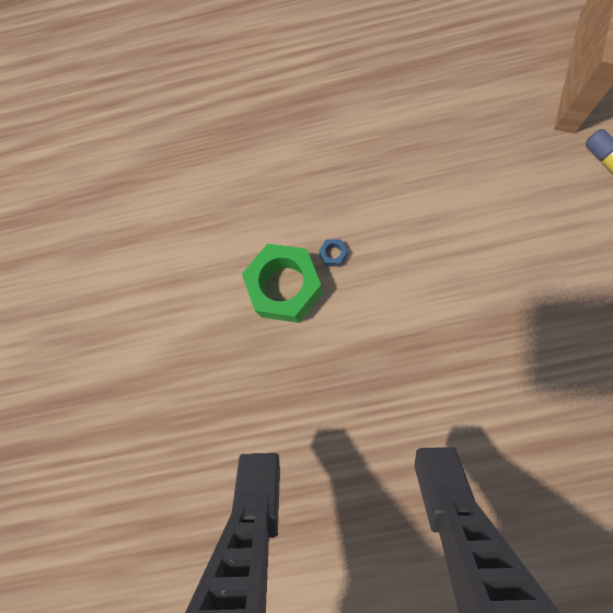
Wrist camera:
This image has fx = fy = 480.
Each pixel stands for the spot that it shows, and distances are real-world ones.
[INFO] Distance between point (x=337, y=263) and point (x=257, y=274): 3.1 cm
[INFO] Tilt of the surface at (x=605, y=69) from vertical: 0 deg
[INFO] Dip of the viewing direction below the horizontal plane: 76 deg
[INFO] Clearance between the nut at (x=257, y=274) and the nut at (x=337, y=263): 0.4 cm
